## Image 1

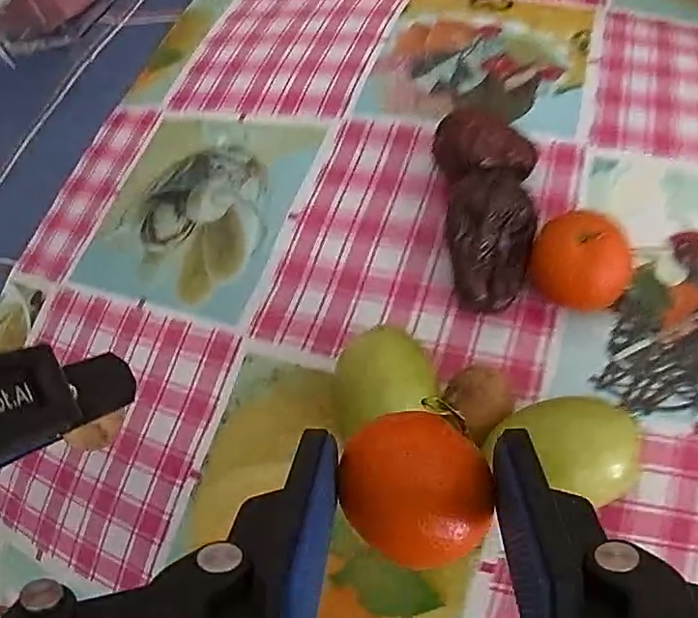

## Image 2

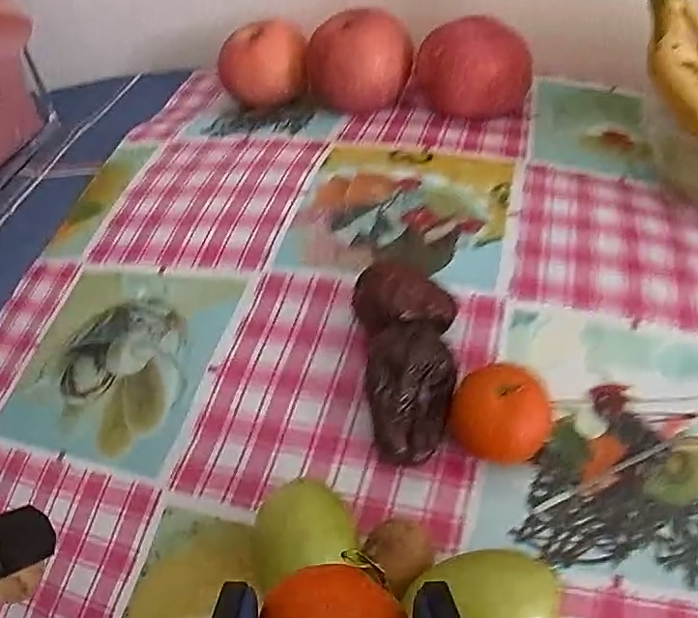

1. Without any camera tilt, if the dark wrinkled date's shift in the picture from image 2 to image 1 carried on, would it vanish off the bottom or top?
Top.
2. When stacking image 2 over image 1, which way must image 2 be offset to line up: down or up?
Up.
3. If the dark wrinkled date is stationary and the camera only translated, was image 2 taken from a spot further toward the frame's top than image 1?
Yes.
